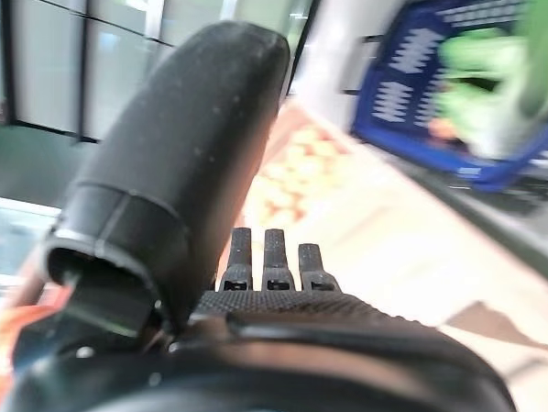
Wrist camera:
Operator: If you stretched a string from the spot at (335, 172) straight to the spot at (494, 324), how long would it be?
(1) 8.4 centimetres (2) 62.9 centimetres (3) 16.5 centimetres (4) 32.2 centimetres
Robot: 4
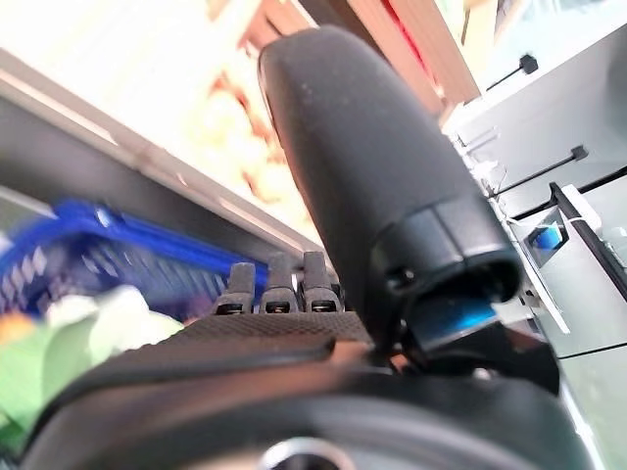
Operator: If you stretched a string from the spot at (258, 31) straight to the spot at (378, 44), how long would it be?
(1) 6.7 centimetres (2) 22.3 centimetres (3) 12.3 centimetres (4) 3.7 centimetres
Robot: 2
